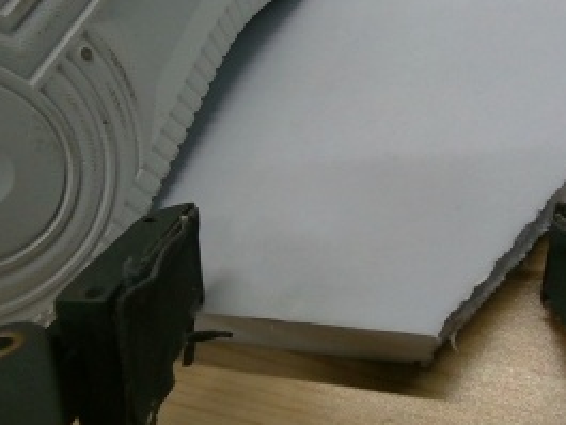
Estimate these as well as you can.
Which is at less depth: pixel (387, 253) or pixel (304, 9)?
Pixel (387, 253).
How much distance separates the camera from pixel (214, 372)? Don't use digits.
Twelve centimetres.
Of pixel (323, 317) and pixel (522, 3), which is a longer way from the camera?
Pixel (522, 3).
